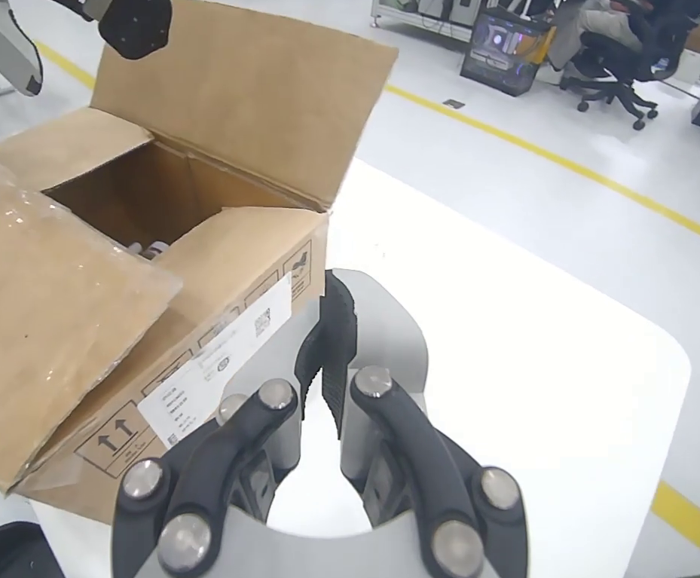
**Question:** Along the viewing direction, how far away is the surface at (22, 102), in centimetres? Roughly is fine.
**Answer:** 193 cm

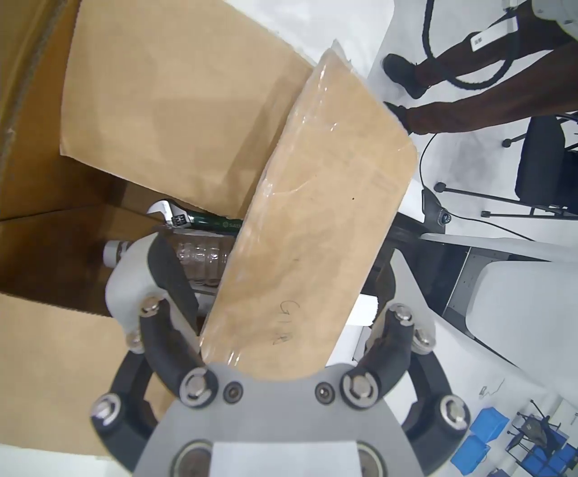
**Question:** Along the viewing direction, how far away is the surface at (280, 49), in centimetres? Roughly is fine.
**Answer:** 12 cm

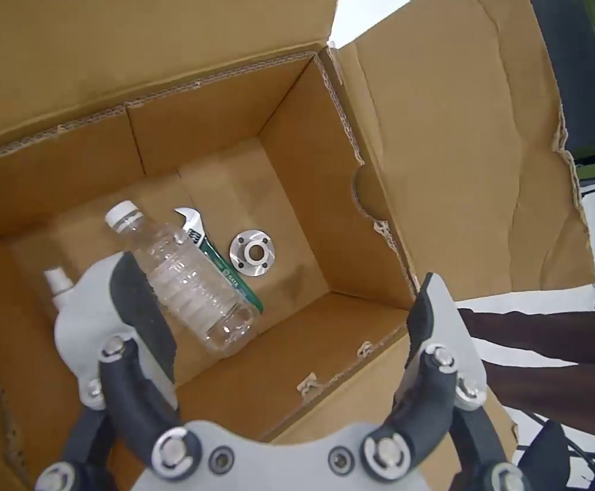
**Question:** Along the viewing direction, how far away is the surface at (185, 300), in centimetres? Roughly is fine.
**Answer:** 28 cm

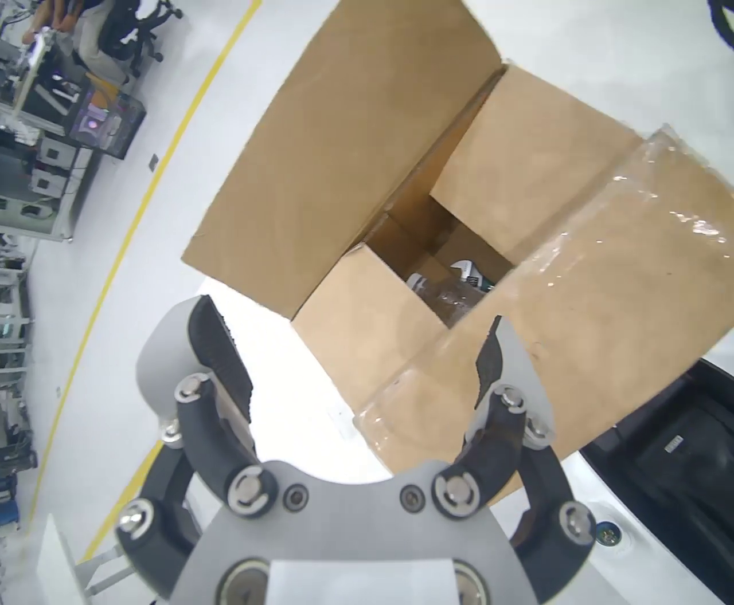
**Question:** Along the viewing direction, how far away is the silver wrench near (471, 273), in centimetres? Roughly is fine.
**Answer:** 36 cm

